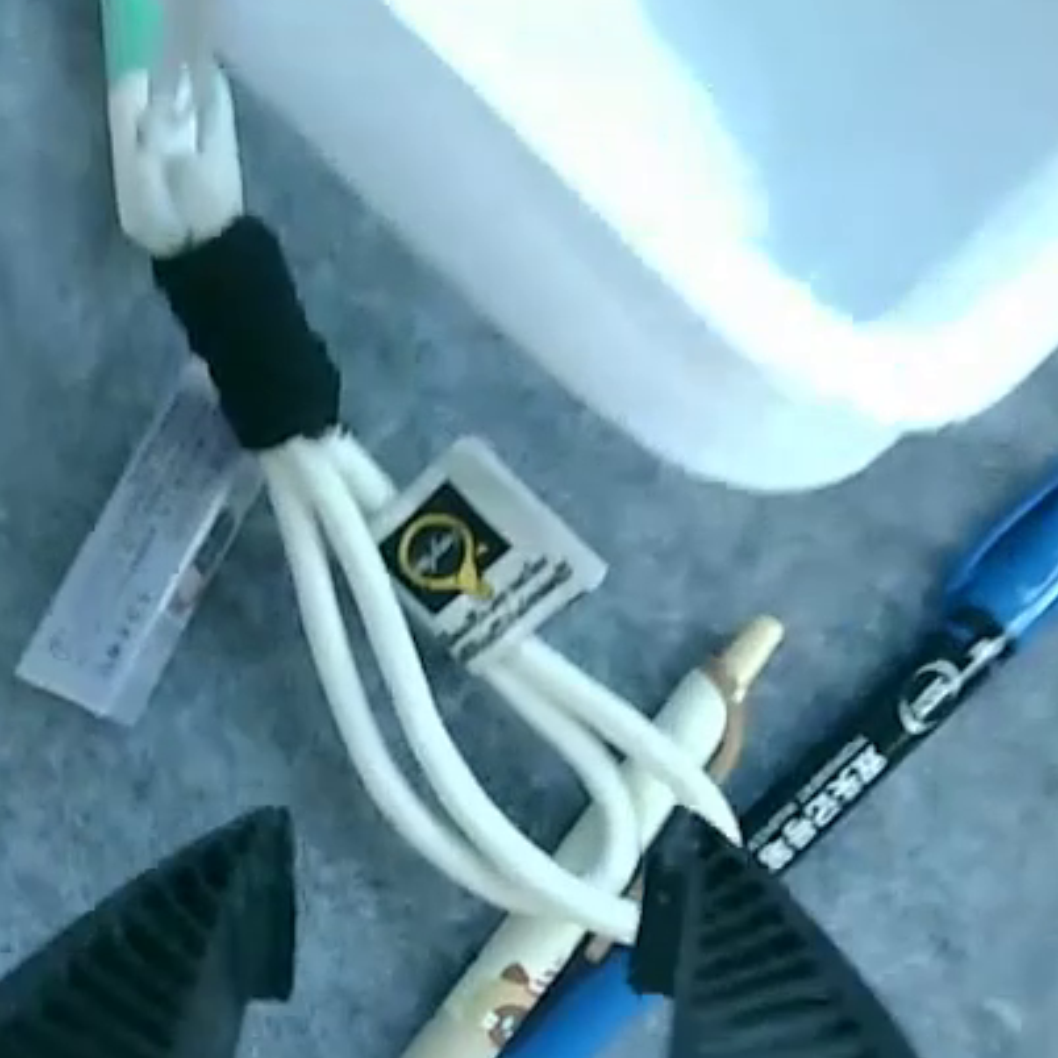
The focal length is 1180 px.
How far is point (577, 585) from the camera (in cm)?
16.8
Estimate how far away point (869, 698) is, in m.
0.182
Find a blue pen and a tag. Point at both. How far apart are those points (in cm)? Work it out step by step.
Blue pen: pixel (1051, 543), depth ≈ 18.2 cm
Tag: pixel (485, 561), depth ≈ 17.1 cm
Difference in the image plane ≈ 8.7 cm
Depth difference = 18.2 - 17.1 = 1.1 cm
Distance = √(difference in the image plane² + depth difference²) = √(8.7² + 1.1²) = 8.8 cm
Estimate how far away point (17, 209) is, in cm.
20.0
